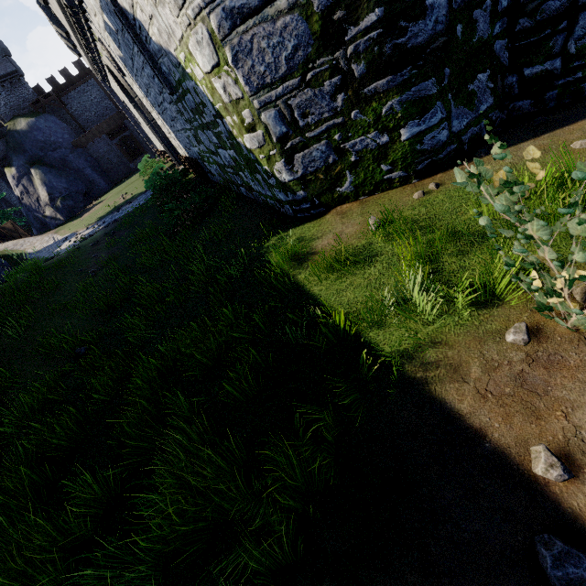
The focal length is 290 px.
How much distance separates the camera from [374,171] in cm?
552

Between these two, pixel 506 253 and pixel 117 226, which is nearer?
pixel 506 253

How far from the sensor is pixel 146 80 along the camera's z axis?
10.8m

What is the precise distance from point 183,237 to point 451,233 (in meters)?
8.19

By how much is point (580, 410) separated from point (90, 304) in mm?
10401

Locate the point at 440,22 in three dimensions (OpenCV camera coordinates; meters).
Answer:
(2.12, -3.88, 4.20)

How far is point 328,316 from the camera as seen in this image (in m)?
4.15

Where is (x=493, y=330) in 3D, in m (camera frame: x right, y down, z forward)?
(2.01, 0.38, 2.94)

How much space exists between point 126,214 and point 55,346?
42.9ft

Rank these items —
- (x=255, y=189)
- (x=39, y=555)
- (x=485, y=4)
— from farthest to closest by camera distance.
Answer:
1. (x=255, y=189)
2. (x=485, y=4)
3. (x=39, y=555)

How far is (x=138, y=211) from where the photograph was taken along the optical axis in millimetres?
16875

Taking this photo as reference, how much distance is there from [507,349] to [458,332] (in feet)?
1.47

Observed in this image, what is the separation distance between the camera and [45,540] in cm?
329

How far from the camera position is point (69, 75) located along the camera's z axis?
37500 millimetres

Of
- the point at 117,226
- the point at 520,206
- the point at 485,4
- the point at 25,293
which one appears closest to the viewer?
the point at 520,206

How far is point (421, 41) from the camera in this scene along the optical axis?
420cm

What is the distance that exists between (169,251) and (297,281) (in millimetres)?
6001

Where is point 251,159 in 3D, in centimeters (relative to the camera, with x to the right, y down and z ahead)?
(-94, -302, 664)

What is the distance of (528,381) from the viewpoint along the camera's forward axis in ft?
8.24

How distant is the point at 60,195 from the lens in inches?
1308

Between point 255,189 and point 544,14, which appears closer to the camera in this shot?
point 544,14

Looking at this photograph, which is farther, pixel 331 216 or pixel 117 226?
pixel 117 226

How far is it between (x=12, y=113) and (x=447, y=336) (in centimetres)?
5050
